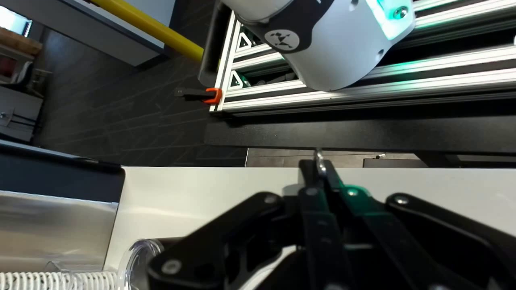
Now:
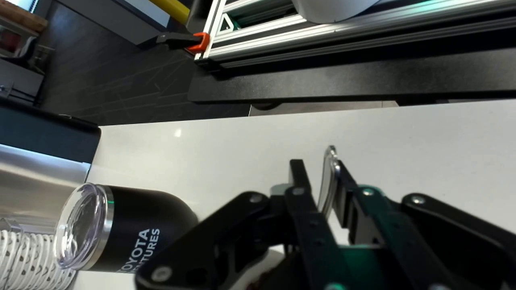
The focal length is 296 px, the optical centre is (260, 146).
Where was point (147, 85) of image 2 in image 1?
[148, 105]
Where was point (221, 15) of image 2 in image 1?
[230, 72]
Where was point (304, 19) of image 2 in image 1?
[304, 85]
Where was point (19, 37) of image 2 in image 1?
[14, 61]
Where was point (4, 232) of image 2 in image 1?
[54, 274]
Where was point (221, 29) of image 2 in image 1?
[232, 84]
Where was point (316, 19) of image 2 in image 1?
[314, 87]
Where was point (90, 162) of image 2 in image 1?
[118, 201]
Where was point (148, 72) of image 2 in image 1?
[148, 92]
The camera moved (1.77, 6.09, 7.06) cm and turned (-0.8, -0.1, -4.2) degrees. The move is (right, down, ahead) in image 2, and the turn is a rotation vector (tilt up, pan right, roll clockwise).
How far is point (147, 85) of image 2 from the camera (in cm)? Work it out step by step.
Match in image 1: (148, 105)
Lens distortion: small
Corrected for the turn = (148, 105) rotated by (0.8, 0.1, 4.2) degrees = (152, 93)
Disparity in y = 93 − 85 = 8 px, too small to triangulate
Depth by eye ≈ 277.9 cm
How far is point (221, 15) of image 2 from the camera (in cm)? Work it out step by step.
Match in image 1: (230, 72)
Lens distortion: small
Corrected for the turn = (230, 72) rotated by (0.8, 0.1, 4.2) degrees = (236, 66)
Disparity in y = 66 − 15 = 51 px
Pixels from centre = 66 − 146 = -80 px
Depth = (focal length × move down − pixels from centre × move ahead) ÷ disparity = (296 × 6.09 − (-80) × 7.06) ÷ 51 = (1802.64 − (-564.8)) ÷ 51 = 2367.44 ÷ 51 = 46.4 cm
